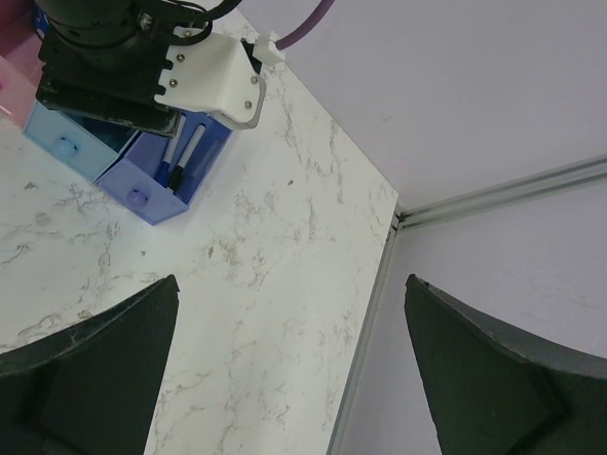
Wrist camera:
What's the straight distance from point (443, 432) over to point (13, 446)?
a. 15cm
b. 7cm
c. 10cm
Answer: c
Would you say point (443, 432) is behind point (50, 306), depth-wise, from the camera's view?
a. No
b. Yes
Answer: a
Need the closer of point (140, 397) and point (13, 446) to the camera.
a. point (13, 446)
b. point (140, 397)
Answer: a
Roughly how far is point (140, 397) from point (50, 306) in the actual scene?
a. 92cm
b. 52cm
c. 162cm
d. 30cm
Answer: d
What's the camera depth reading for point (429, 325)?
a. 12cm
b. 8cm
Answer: a
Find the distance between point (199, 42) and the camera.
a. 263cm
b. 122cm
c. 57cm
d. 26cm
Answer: d
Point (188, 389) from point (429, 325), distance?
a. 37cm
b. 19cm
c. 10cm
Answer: a
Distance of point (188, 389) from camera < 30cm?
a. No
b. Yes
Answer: a
